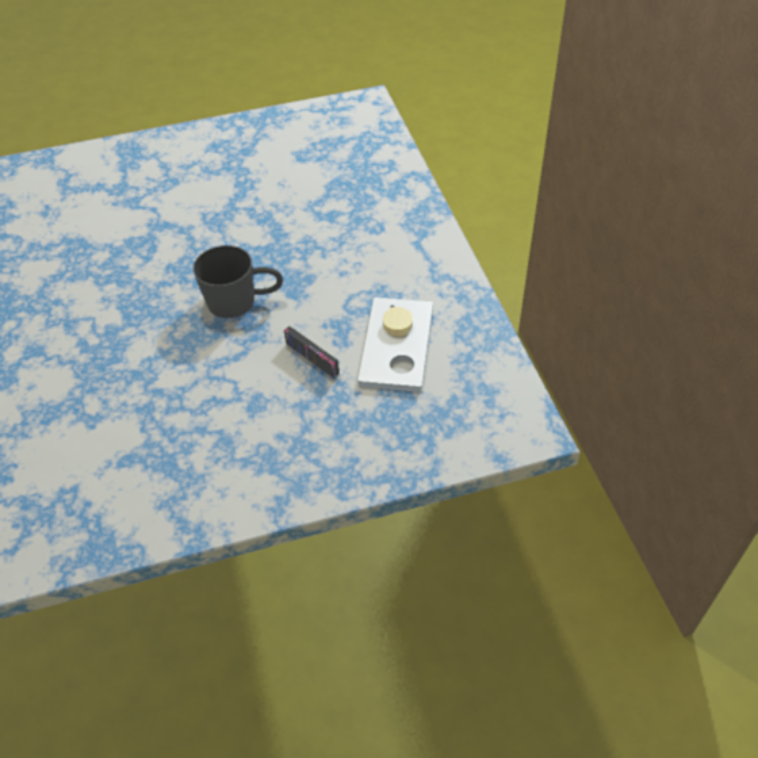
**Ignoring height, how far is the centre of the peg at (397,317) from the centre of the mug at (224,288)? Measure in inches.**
Approx. 9.7 inches.

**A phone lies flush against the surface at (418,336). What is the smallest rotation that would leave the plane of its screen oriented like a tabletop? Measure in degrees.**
Approx. 1°.

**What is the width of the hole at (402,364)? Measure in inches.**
Approx. 1.3 inches.

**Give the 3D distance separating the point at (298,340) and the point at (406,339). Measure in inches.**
Approx. 5.7 inches.

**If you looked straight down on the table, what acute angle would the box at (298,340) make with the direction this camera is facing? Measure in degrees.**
Approx. 45°.

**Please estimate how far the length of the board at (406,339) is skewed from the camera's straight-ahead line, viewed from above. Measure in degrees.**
Approx. 10°.

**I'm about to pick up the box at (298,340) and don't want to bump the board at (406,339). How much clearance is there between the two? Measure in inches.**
Approx. 1.1 inches.

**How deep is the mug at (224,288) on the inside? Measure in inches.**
Approx. 2.6 inches.

